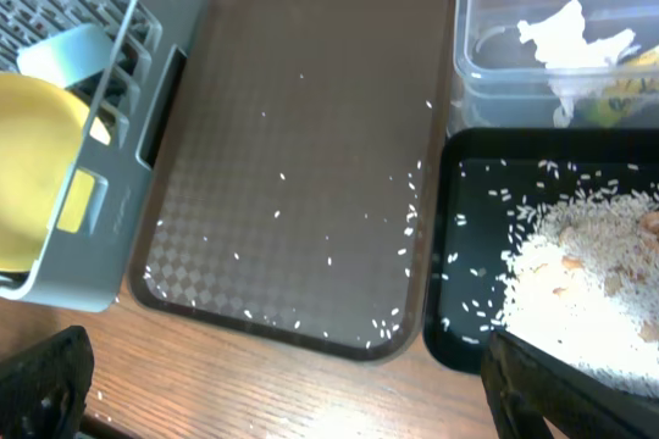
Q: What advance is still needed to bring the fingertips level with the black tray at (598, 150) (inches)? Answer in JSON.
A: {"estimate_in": 8.9}
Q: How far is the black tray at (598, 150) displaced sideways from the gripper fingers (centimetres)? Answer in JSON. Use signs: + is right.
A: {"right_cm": 24.2}
